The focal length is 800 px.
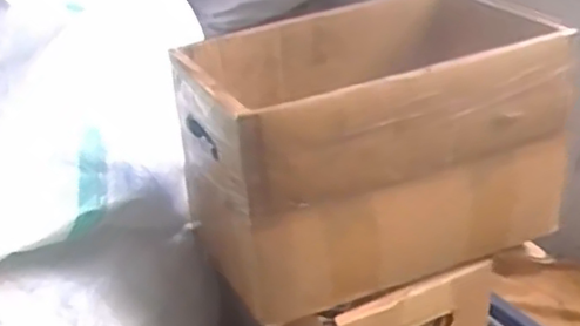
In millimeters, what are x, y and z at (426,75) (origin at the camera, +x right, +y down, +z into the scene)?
(104, -67, 627)

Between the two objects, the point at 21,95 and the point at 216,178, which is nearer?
the point at 216,178

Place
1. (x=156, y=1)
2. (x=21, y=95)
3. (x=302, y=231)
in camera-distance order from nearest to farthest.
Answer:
(x=302, y=231) → (x=21, y=95) → (x=156, y=1)

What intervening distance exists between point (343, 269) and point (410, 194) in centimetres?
8.4

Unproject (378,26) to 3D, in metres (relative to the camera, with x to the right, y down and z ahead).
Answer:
(0.085, -0.132, 0.791)

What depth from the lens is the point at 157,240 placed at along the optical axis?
0.772 meters

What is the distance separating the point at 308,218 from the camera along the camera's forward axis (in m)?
0.635

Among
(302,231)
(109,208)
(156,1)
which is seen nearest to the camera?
(302,231)

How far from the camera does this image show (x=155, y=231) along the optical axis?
0.784m

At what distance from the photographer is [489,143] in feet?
2.210

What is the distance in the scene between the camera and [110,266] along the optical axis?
0.734m

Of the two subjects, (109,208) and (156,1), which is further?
(156,1)

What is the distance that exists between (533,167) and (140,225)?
36.2cm

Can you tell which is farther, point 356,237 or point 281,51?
point 281,51

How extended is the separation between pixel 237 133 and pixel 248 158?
2.6cm

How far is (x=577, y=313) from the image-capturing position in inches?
45.55

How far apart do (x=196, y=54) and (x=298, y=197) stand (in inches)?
7.71

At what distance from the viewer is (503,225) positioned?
723 mm

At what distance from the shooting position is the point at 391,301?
70.8 cm

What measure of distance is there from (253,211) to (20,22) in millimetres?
458

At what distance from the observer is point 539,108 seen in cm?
67.5

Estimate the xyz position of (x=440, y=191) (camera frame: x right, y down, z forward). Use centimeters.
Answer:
(12.5, 2.4, 68.1)

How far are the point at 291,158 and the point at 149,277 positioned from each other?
0.764 feet
